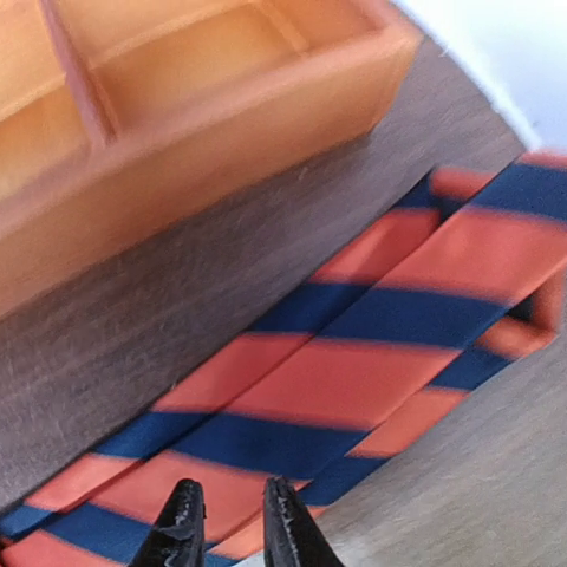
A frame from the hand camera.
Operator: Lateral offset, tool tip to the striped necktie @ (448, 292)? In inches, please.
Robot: Something like 2.7 inches right.
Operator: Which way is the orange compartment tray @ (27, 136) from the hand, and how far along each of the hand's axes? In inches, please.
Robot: I'd say 3.3 inches left, 3.3 inches up and 3.7 inches forward.
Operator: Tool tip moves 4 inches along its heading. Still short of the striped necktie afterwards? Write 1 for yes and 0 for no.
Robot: 0
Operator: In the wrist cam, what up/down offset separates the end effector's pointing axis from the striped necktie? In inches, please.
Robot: That's 1.5 inches up, gripper frame.
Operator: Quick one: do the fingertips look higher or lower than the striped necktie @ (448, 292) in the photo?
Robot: In the photo, the fingertips appear lower than the striped necktie @ (448, 292).
